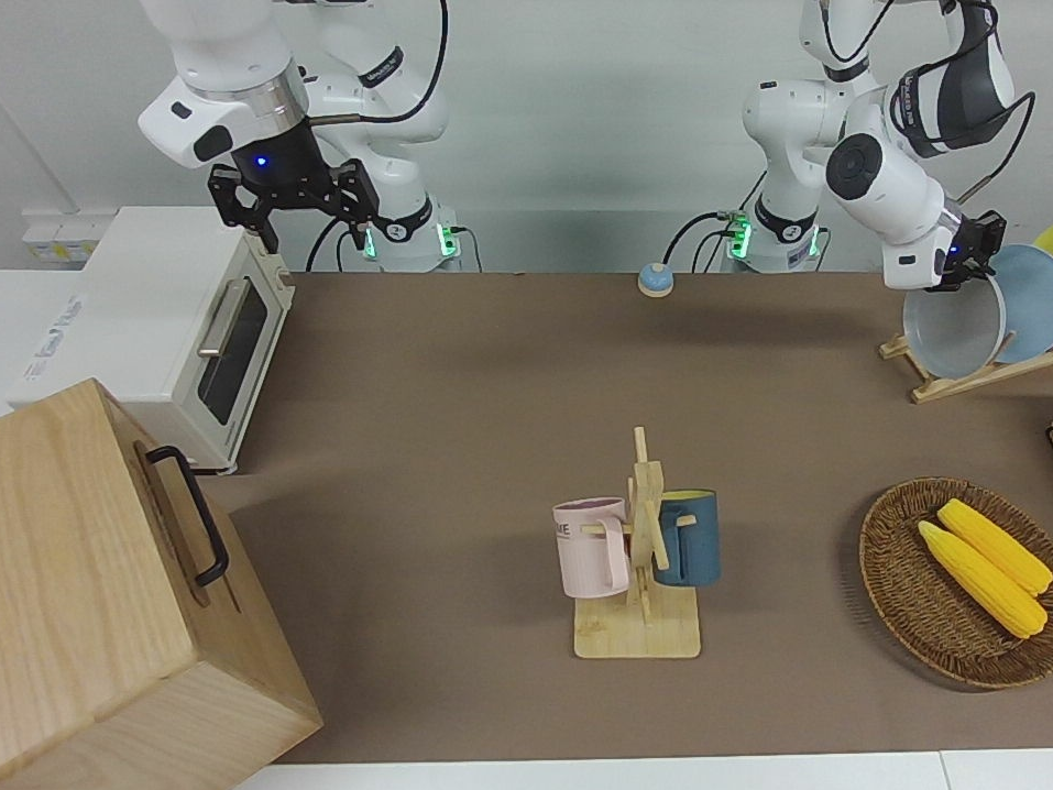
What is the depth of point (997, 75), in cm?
70.5
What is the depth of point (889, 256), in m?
0.856
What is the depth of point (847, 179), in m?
0.756
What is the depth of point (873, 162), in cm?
73.5
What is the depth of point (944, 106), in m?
0.724
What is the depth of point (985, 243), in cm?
92.8
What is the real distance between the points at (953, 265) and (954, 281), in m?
0.045
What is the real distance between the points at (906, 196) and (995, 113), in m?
0.114
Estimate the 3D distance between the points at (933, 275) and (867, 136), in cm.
19.2
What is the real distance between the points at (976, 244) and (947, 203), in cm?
13.3
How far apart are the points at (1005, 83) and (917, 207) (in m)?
0.144
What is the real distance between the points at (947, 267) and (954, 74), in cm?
28.3
